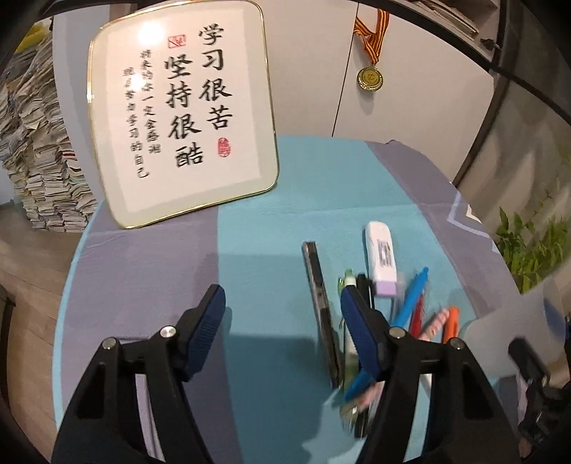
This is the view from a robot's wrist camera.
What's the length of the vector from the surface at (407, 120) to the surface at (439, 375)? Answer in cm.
63.6

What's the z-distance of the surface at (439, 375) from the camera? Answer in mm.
54

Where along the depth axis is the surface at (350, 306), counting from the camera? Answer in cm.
10.0

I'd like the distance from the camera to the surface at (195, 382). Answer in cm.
11.7

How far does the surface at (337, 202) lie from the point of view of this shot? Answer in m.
0.246

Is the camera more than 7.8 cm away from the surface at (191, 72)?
Yes

